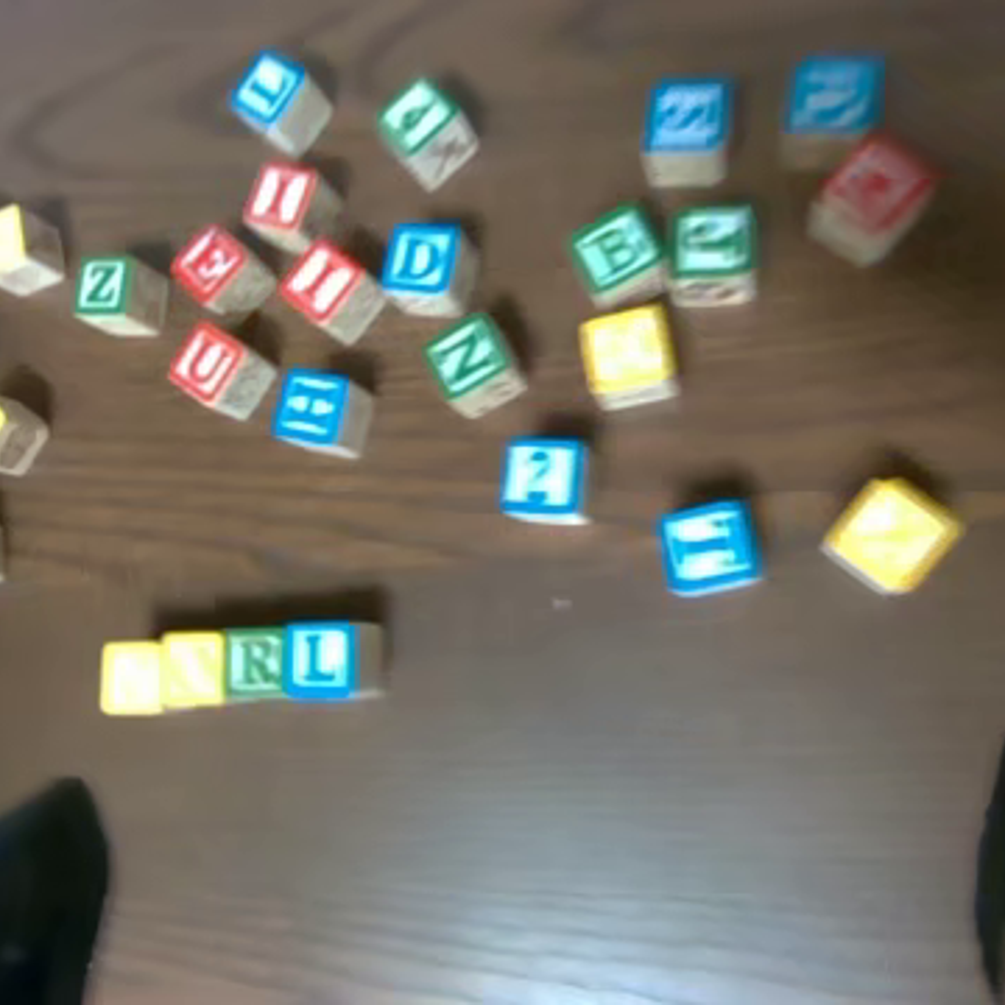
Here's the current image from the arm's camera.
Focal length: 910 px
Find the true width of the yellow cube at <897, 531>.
Approximately 3.4 cm.
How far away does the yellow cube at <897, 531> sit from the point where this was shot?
Approximately 32.0 cm.
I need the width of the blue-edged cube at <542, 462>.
Approximately 3.2 cm.
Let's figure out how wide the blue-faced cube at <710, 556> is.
Approximately 3.4 cm.
